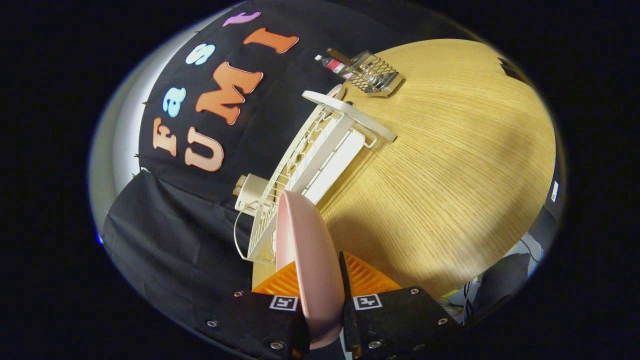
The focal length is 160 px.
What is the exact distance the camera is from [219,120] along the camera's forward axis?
2.180 ft

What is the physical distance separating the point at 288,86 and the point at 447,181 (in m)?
0.779

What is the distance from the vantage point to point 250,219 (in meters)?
1.028

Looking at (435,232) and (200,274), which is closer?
(435,232)

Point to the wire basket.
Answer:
(372, 75)

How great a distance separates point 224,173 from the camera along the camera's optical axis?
87.7 cm

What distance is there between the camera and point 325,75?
1.958 feet

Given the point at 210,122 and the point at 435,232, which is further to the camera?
the point at 210,122

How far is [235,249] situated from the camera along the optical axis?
2.742 ft

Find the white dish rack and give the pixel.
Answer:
(320, 150)

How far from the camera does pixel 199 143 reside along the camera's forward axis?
72.2 cm

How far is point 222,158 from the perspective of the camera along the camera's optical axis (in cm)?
81.2

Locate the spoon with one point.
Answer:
(341, 55)

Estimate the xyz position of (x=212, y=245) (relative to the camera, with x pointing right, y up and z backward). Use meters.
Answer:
(-0.678, -0.410, -0.768)

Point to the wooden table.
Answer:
(449, 175)

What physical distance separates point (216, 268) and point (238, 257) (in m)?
0.173

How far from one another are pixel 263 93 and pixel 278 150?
0.355m

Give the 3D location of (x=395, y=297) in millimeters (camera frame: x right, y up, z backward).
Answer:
(38, -67, -61)

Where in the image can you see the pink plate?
(307, 249)

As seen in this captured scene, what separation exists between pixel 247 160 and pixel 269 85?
1.593ft

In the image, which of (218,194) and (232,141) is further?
(218,194)

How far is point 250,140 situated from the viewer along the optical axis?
77.1 centimetres
